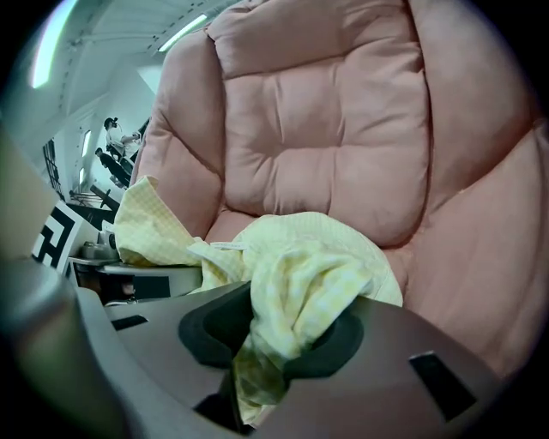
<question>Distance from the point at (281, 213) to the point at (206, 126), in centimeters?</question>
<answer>23.0 cm</answer>
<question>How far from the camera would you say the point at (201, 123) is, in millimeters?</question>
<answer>204 mm</answer>
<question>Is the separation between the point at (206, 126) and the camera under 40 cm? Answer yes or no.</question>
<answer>yes</answer>
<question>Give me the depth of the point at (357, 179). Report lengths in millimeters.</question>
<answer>145 mm</answer>
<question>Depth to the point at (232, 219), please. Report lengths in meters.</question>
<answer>0.276 m</answer>
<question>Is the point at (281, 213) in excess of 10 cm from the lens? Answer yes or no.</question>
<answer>yes</answer>
